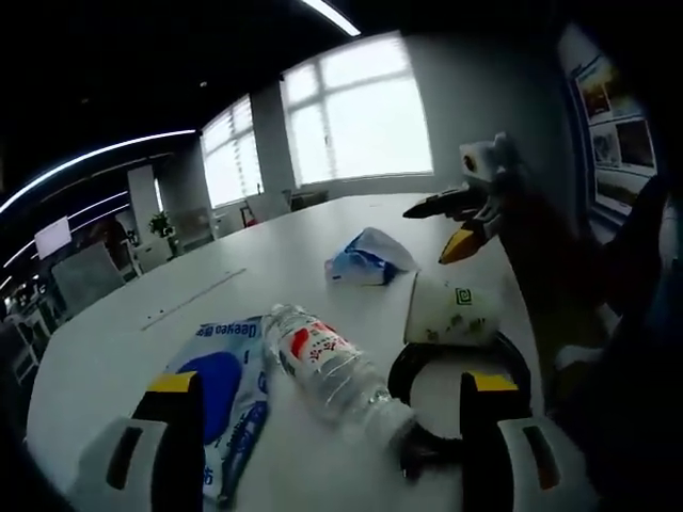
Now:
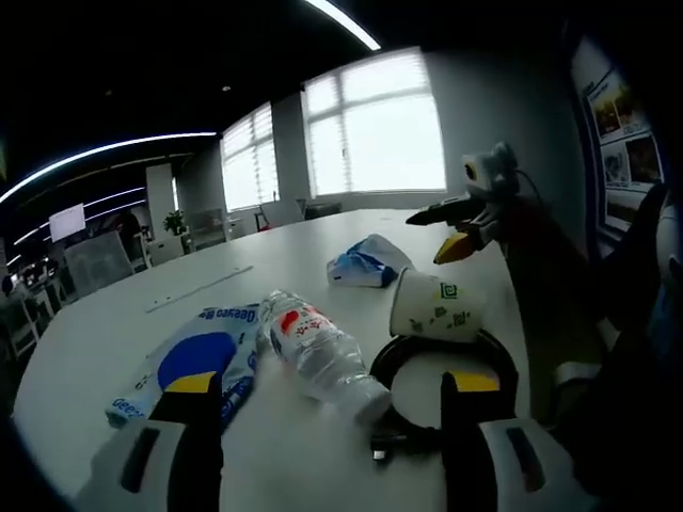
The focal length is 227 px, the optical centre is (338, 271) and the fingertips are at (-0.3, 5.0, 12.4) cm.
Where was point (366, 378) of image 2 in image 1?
[389, 401]
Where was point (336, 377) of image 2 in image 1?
[354, 395]
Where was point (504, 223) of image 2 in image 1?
[506, 216]
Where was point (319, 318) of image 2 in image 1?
[332, 337]
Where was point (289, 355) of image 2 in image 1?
[305, 381]
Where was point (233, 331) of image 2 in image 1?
[236, 349]
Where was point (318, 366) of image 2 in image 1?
[334, 385]
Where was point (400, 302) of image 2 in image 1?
[415, 312]
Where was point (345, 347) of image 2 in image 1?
[361, 362]
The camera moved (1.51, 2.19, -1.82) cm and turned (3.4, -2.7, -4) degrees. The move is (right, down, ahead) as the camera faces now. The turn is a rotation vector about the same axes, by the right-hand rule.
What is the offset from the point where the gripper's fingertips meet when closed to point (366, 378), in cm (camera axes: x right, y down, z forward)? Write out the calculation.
Match in image 1: (389, 401)
Lens distortion: too large to triangulate
Depth: about 13.3 cm
Right of the camera: about 1.8 cm
Down from the camera: about 6.8 cm
Offset = (right, down, depth) - fingertips = (1.8, 6.8, 13.3) - (-0.3, 5.0, 12.4) = (2.1, 1.8, 0.9) cm
Between the fingers? maybe
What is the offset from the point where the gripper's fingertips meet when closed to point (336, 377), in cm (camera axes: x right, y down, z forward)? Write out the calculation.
Match in image 1: (354, 395)
Lens distortion: too large to triangulate
Depth: about 13.9 cm
Right of the camera: about -0.1 cm
Down from the camera: about 7.0 cm
Offset = (right, down, depth) - fingertips = (-0.1, 7.0, 13.9) - (-0.3, 5.0, 12.4) = (0.2, 2.0, 1.5) cm
Between the fingers? no
